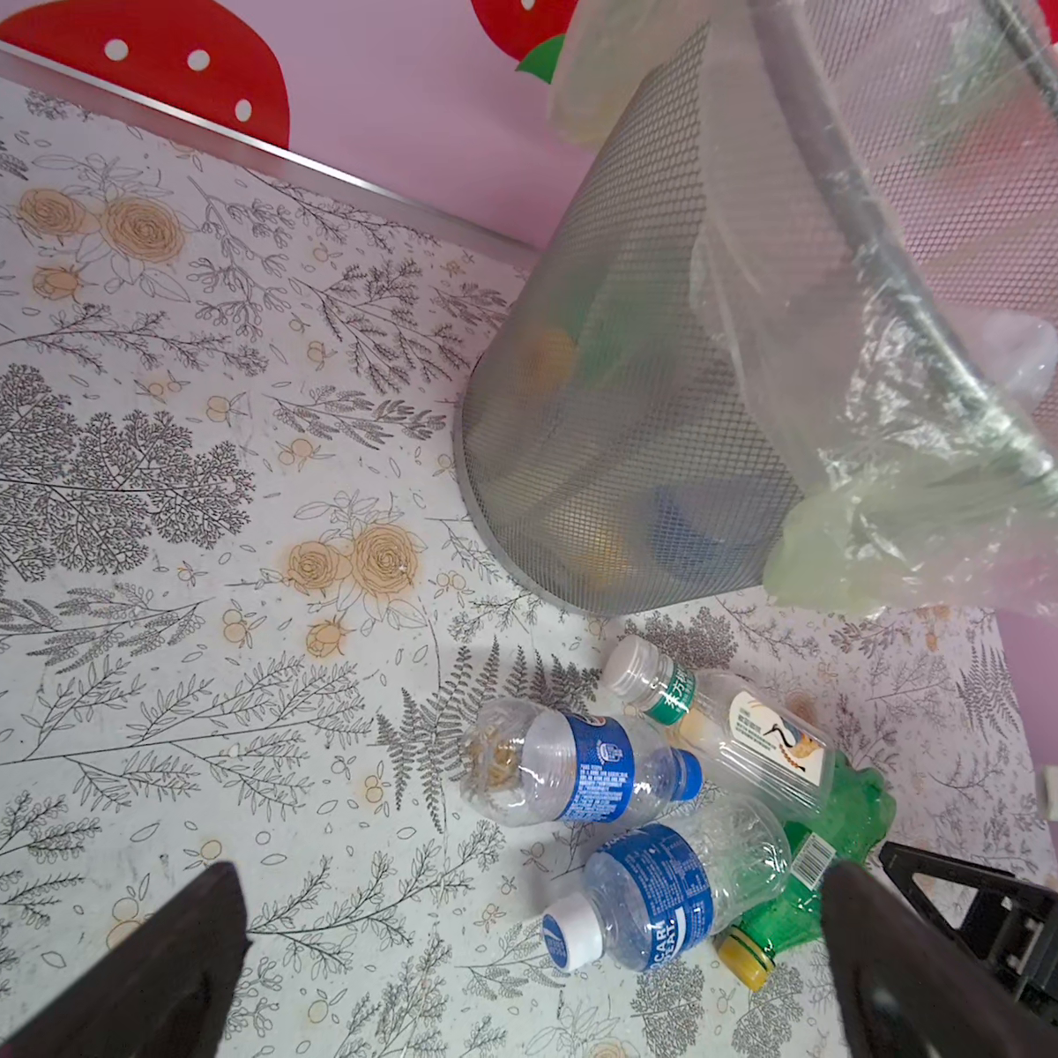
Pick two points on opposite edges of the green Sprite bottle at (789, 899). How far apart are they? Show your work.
True span ≈ 16.2 cm
Opposite edges: (739, 978), (874, 769)
Span in the image = √((874 - 739)² + (978 - 769)²) = 249 px
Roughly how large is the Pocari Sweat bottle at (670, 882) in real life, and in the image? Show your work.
True span ≈ 16.2 cm
Opposite edges: (551, 957), (774, 817)
Span in the image = √((774 - 551)² + (957 - 817)²) = 263 px
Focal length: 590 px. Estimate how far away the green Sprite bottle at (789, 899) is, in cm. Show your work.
Depth = focal length · true span / span in the image = 590 · 16.2 / 249 = 38.4 cm
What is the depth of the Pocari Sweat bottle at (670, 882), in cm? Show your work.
Depth = focal length · true span / span in the image = 590 · 16.2 / 263 = 36.3 cm
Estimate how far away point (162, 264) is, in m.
0.338
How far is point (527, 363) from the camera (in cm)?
31.1
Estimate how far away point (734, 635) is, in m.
0.489
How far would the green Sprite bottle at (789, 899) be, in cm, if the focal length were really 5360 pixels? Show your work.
Depth = focal length · true span / span in the image = 5360 · 16.2 / 249 = 348.7 cm
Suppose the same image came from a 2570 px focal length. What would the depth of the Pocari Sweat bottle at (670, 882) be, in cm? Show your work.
Depth = focal length · true span / span in the image = 2570 · 16.2 / 263 = 158.3 cm
